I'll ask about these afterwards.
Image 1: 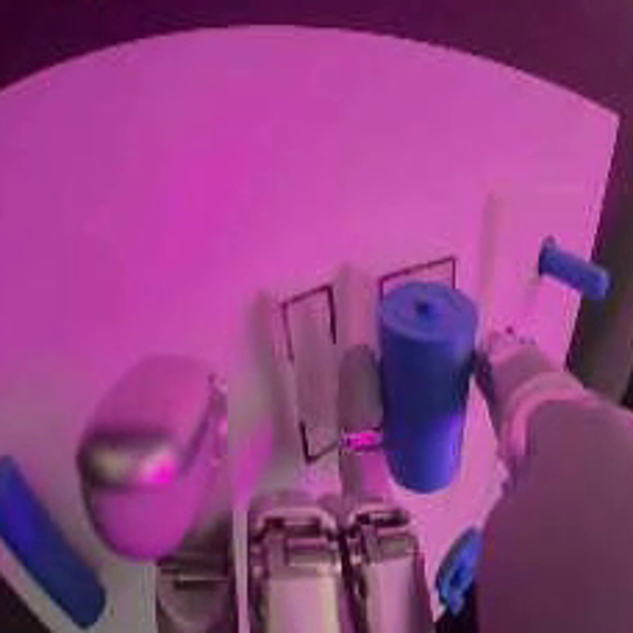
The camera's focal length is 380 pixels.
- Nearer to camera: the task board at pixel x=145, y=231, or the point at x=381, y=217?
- The closer one is the task board at pixel x=145, y=231.
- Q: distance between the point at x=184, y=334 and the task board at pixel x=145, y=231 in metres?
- 0.028 meters or so.
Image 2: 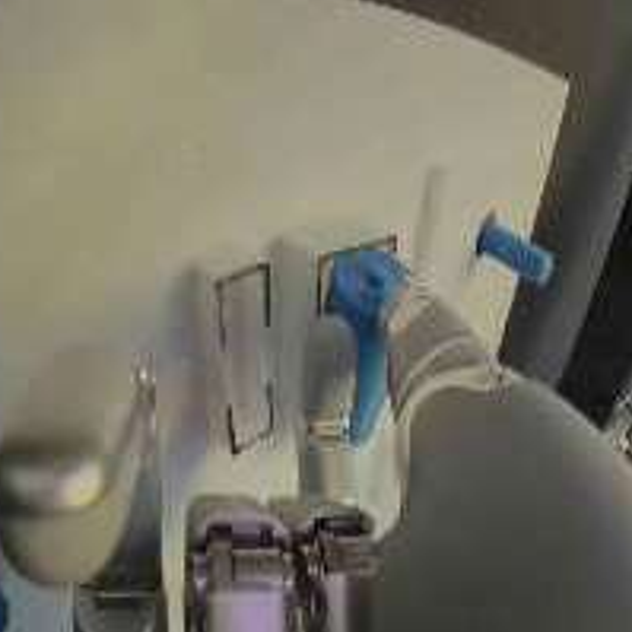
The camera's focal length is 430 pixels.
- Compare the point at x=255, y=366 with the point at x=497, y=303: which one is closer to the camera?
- the point at x=255, y=366
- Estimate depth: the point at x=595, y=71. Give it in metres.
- Maybe 0.298 meters.
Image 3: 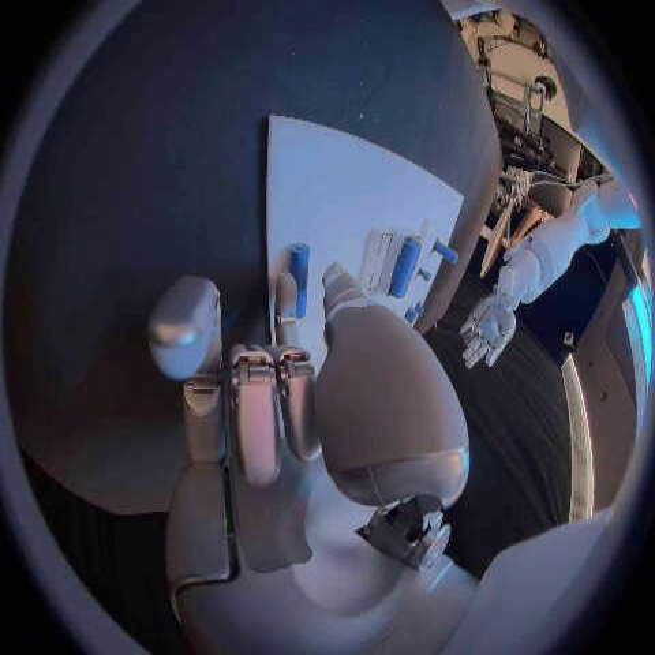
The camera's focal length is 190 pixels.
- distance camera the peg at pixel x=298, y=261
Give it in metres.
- Around 0.128 meters.
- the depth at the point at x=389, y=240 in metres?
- About 0.186 meters from the camera.
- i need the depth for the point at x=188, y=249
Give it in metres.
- It's about 0.093 meters away.
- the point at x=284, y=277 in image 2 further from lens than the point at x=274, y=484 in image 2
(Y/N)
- N
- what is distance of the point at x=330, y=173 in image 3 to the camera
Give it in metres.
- About 0.122 meters.
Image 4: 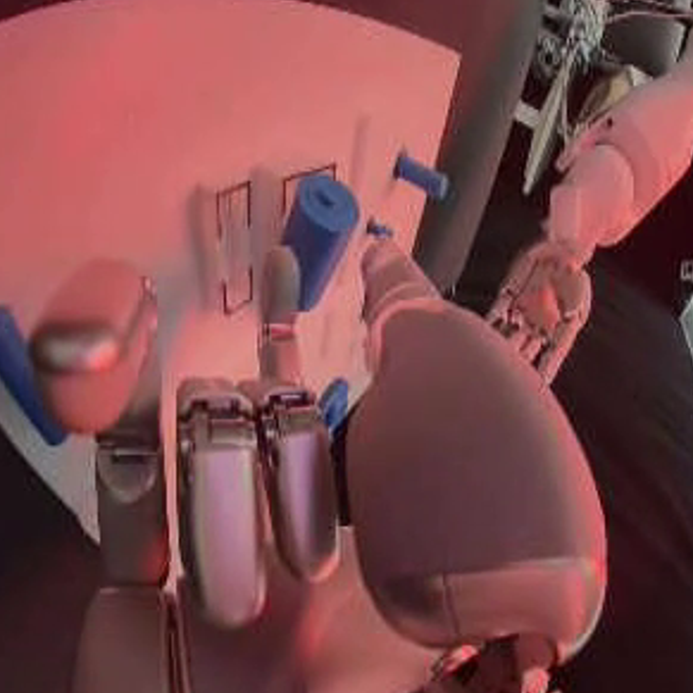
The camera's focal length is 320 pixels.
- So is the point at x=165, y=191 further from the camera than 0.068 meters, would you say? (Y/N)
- Y
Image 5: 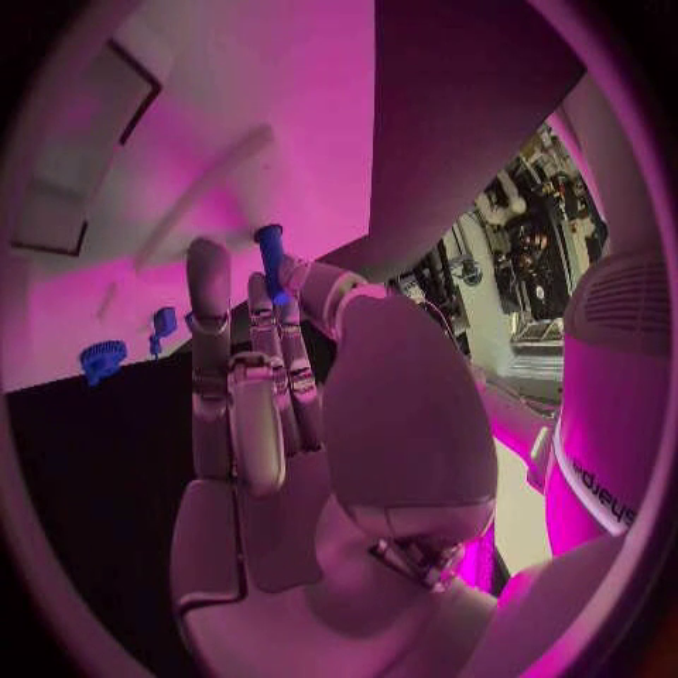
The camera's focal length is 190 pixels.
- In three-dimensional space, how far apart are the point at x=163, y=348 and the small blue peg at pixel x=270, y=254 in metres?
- It comes to 0.263 meters.
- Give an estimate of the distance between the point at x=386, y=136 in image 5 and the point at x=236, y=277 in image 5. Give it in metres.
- It's about 0.153 meters.
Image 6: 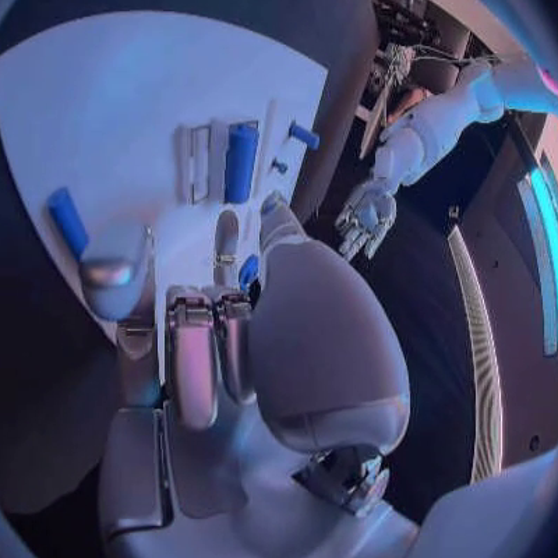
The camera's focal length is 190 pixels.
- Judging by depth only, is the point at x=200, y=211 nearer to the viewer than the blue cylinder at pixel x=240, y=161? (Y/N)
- N
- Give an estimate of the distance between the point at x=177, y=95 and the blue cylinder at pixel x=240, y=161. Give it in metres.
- Somewhere around 0.070 meters.
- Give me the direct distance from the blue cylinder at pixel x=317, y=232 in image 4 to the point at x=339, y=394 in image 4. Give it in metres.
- Close to 0.230 meters.
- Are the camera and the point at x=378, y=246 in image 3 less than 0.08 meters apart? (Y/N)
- N
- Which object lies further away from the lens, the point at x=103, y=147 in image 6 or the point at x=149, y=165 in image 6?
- The point at x=149, y=165 in image 6 is deeper.
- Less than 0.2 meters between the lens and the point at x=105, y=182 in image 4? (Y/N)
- Y
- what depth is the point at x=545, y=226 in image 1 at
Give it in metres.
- That's 0.206 meters.
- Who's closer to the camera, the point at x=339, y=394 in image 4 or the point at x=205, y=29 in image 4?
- The point at x=205, y=29 in image 4 sits closer.
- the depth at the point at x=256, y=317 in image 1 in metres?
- Approximately 0.132 meters.
